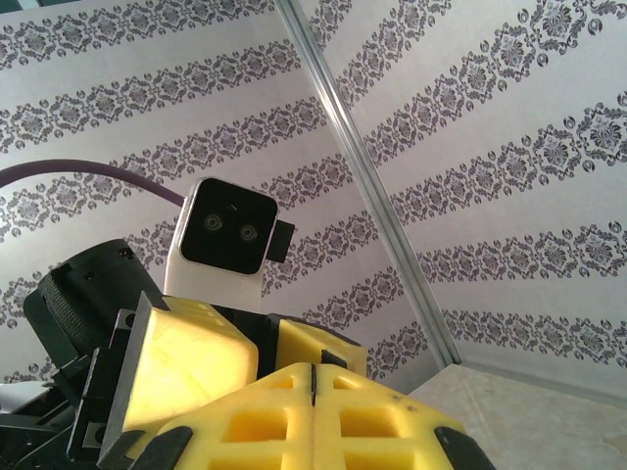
Input: How far away does the spot at pixel [620, 163] sit from the point where this was shot? In cm, please. A rough figure will do. Use a full sentence.
Output: The spot at pixel [620, 163] has a depth from the camera of 42 cm.
Input: How far away does the spot at pixel [230, 257] sit from the point where this was shot? In cm, please. A rough figure will do. Use a full sentence.
Output: The spot at pixel [230, 257] has a depth from the camera of 19 cm.
Input: How far away does the spot at pixel [406, 334] sit from the point where this was shot? In cm, please. A rough figure will do. Use a full sentence.
Output: The spot at pixel [406, 334] has a depth from the camera of 84 cm.
Input: How far away does the spot at pixel [109, 256] sit from the point where this was shot? In cm, please. A rough figure will do. Use a full sentence.
Output: The spot at pixel [109, 256] has a depth from the camera of 23 cm.
Input: How far away does the spot at pixel [583, 432] sit from the point where this was shot? In cm, please. A rough figure will do. Use a full sentence.
Output: The spot at pixel [583, 432] has a depth from the camera of 49 cm.
Input: How far away does the spot at pixel [152, 235] sit from the point where this was shot? In cm, please. A rough figure will do. Use a full sentence.
Output: The spot at pixel [152, 235] has a depth from the camera of 69 cm.
Input: So how far is the spot at pixel [583, 432] from the spot at pixel [152, 235]? In cm, please. A rough figure will do. Use a full sentence.
Output: In the real scene, the spot at pixel [583, 432] and the spot at pixel [152, 235] are separated by 71 cm, point to point.
Input: camera to the spot at pixel [559, 52] distance pls
In cm, please. A rough figure will do. Use a full sentence.
Output: The estimated depth of the spot at pixel [559, 52] from the camera is 43 cm.
